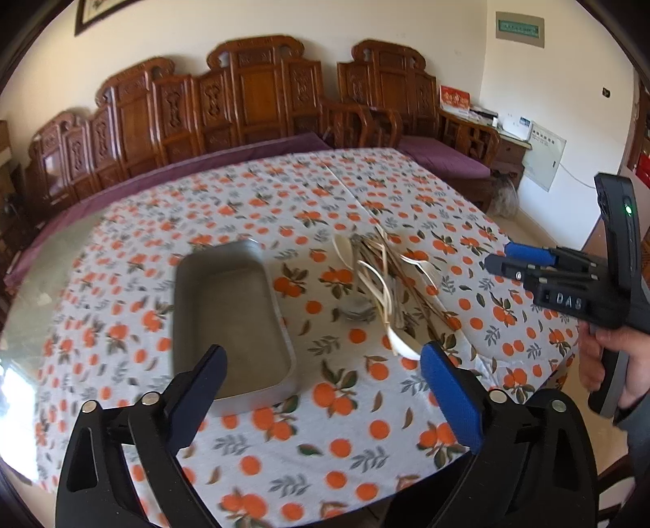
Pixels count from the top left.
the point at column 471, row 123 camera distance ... 1.068 metres.
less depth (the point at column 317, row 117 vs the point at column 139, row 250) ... The point at column 139, row 250.
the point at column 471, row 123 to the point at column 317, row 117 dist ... 0.901 metres.
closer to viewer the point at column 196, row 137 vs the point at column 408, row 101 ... The point at column 196, row 137.
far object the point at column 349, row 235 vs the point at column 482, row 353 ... The point at column 349, row 235.
